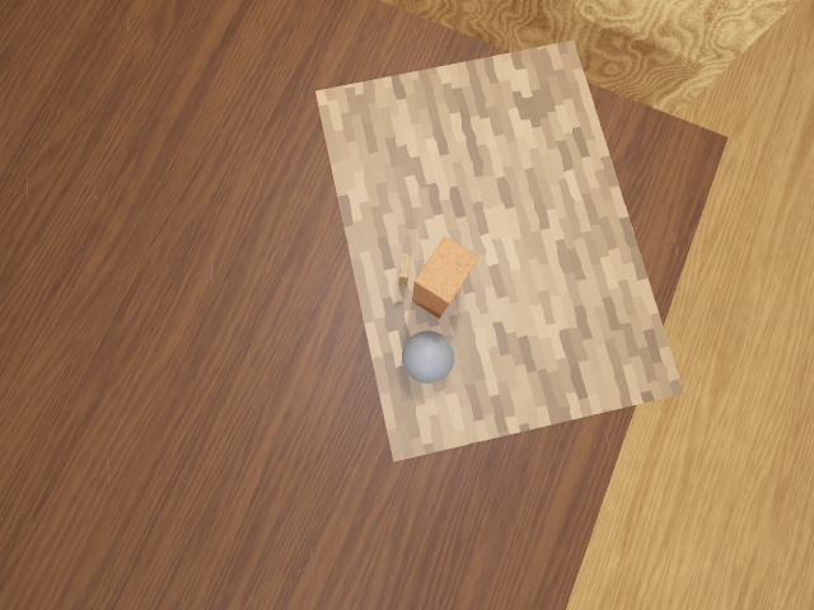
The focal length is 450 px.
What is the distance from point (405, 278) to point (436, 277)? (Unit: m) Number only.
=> 0.078
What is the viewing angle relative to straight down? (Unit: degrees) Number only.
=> 9
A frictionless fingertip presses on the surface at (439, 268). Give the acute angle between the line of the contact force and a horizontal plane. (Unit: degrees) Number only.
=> 90
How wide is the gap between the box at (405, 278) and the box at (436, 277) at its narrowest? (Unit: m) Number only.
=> 0.013
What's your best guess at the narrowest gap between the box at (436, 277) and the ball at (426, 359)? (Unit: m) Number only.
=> 0.019
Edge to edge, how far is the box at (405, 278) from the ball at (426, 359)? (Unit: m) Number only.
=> 0.057
